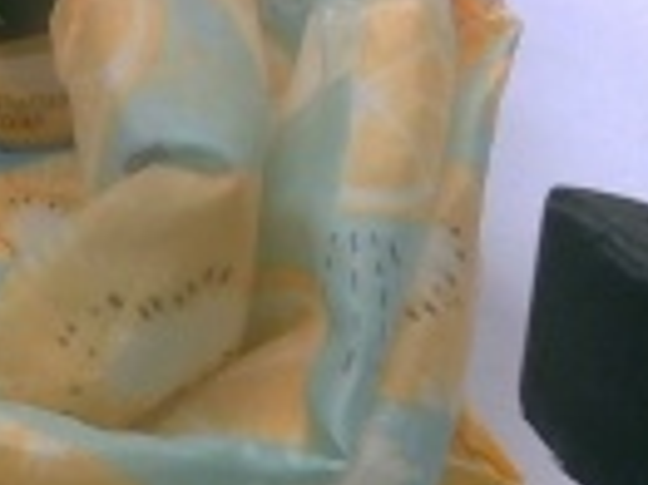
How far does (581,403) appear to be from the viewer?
0.320 ft

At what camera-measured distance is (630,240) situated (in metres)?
0.09

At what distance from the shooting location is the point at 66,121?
0.22 m

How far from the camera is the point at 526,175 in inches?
9.33

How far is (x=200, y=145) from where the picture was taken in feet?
0.34
